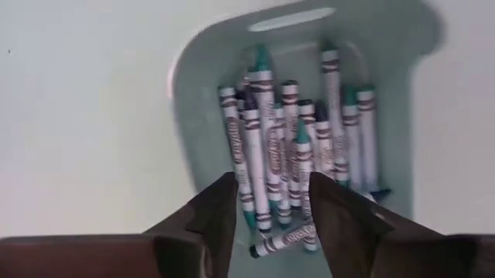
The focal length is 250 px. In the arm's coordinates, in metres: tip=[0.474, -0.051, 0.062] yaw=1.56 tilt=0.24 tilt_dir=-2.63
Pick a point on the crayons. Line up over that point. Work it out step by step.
Crayons: pixel (266, 167)
Spot straight below the gripper: (275, 167)
Offset right in the image ≈ -0.005 m
Offset up in the image ≈ 0.000 m
Image right, in the arm's axes = (cos(yaw), sin(yaw)) = (cos(1.56), sin(1.56)) = (0.011, 1.000)
Image up, in the arm's axes = (-sin(yaw), cos(yaw)) = (-1.000, 0.011)
Move = offset right · image right + offset up · image up = -0.005 · (0.011, 1.000) + 0.000 · (-1.000, 0.011) = (0.000, -0.005) m
New position = tip + move = (0.474, -0.051) + (0.000, -0.005) = (0.474, -0.056) m
Distance to move = √(0.000² + (-0.005)²) = 0.005 m
Lined up to begin with (within 0.02 m)? 0.005 < 0.02, so yes
